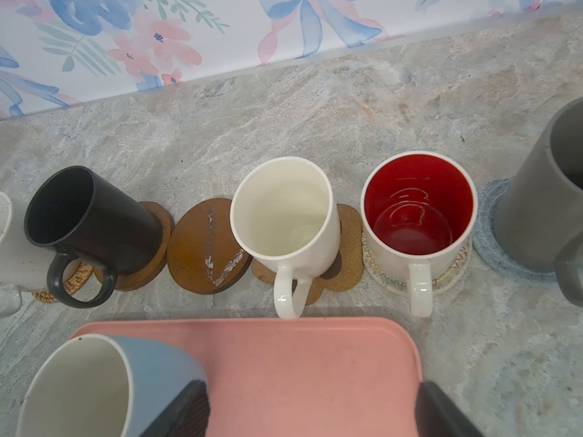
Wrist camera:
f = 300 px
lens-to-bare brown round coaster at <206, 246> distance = 14.4 inches.
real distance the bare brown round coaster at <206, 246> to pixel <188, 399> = 11.4 inches.
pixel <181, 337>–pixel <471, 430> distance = 12.6 inches.
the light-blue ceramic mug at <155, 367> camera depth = 8.5 inches.
